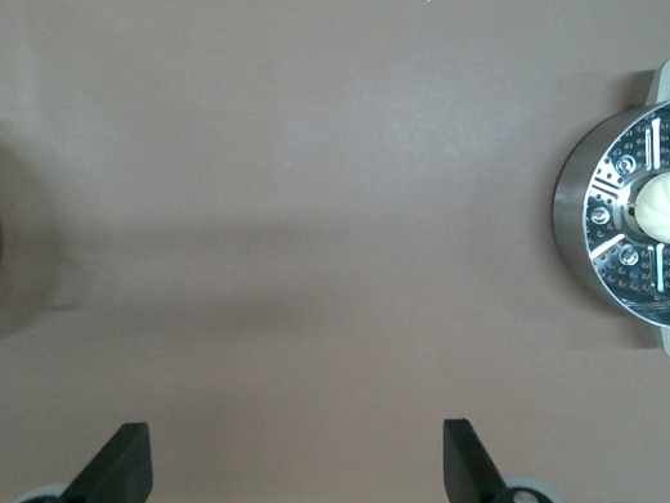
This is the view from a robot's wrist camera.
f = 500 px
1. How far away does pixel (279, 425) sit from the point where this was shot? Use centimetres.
63 centimetres
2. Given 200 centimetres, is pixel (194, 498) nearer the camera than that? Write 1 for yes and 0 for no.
1
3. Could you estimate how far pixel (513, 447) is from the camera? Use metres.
0.62 metres
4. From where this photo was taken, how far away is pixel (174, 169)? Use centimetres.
58 centimetres
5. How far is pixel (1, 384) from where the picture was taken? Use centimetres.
63 centimetres
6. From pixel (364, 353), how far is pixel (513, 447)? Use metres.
0.22 metres
